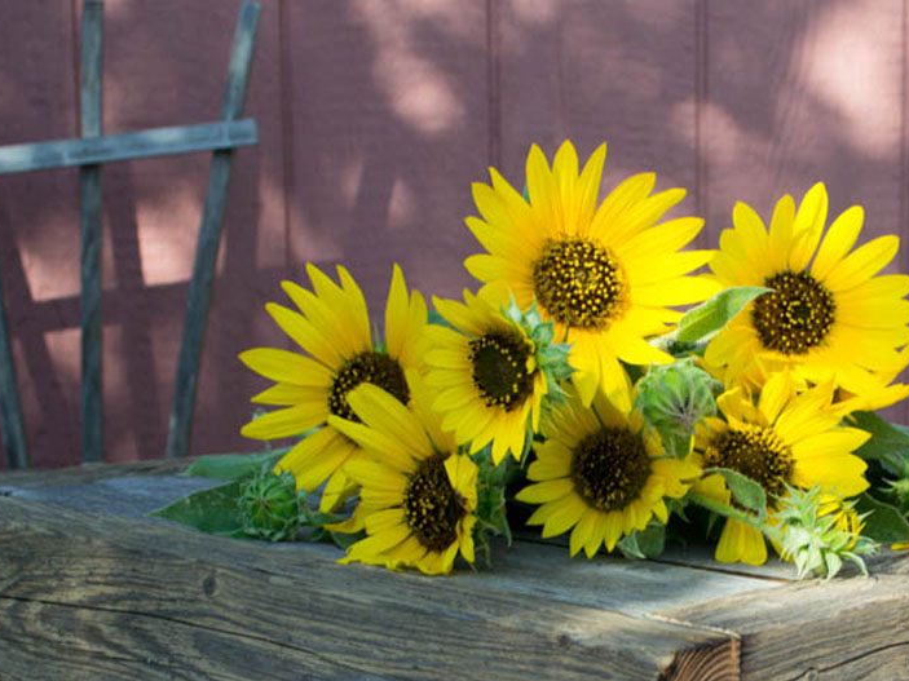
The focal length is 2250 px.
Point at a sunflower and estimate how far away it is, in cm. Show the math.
Position in the image: (588, 261)
Endpoints: (495, 171), (669, 357)
Size in the image = sqrt((669 - 495)**2 + (357 - 171)**2) = 255 px
Physical size ~ 10.2 cm
Depth = focal length * physical size / size in the image = 2250 * 10.2 / 255 = 90.0 cm
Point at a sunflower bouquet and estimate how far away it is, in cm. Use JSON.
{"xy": [613, 397], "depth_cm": 88.1}
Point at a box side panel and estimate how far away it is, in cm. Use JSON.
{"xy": [286, 660], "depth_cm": 90.9}
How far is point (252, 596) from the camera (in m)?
0.92
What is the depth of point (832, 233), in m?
0.96
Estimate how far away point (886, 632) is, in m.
0.89
